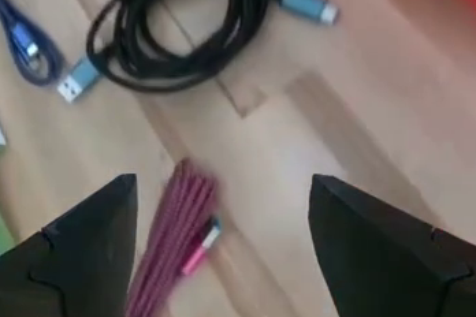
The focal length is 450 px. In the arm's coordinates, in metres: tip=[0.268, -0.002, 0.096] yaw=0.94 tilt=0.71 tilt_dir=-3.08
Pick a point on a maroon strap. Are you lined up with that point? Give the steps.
Maroon strap: pixel (170, 247)
Spot straight below the gripper: (325, 196)
Gap right in the image ≈ -0.077 m
Gap up in the image ≈ -0.027 m
Image right, in the arm's axes = (cos(yaw), sin(yaw)) = (cos(0.94), sin(0.94)) = (0.590, 0.808)
Image up, in the arm's axes = (-sin(yaw), cos(yaw)) = (-0.808, 0.590)
Move = gap right · image right + gap up · image up = -0.077 · (0.590, 0.808) + (-0.027) · (-0.808, 0.590) = (-0.024, -0.078) m
Target = tip + move = (0.268, -0.002) + (-0.024, -0.078) = (0.244, -0.080) m
Distance to move = √((-0.024)² + (-0.078)²) = 0.082 m
Lined up (within 0.02 m)? 0.082 ≥ 0.02, so no
